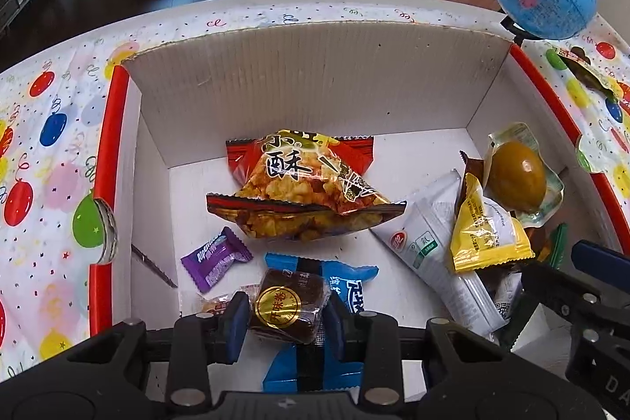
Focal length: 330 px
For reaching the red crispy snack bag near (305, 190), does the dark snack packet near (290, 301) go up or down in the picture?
up
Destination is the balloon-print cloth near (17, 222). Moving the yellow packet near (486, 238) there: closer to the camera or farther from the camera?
farther
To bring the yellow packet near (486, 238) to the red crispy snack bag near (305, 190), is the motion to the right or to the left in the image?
left
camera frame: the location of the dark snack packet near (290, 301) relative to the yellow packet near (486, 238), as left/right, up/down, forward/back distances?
left: 0.104 meters / down: 0.024 meters / back: 0.016 meters
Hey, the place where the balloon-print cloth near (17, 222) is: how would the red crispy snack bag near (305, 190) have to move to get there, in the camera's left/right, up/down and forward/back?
left: 0.247 meters / down: 0.017 meters / forward: 0.057 meters
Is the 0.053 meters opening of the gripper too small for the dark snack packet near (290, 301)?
no
